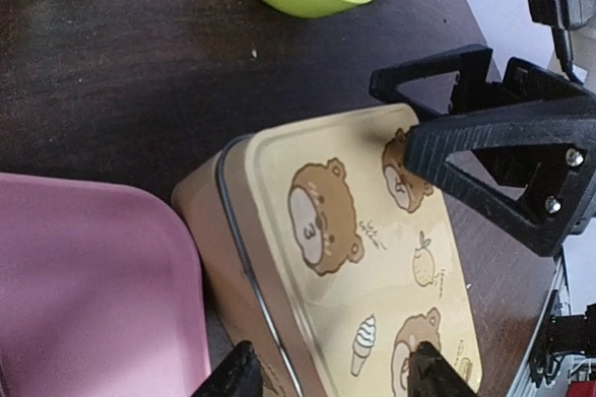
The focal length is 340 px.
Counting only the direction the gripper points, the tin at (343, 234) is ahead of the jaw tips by 0.039 metres.
